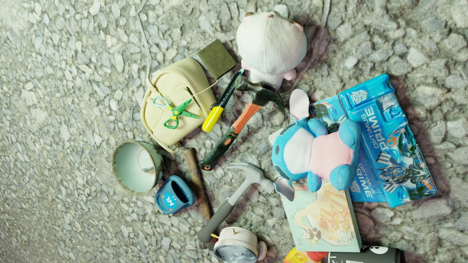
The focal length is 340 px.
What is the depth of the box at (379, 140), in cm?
64.9
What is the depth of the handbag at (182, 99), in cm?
84.7
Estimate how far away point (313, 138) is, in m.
0.601
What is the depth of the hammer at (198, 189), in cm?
95.9
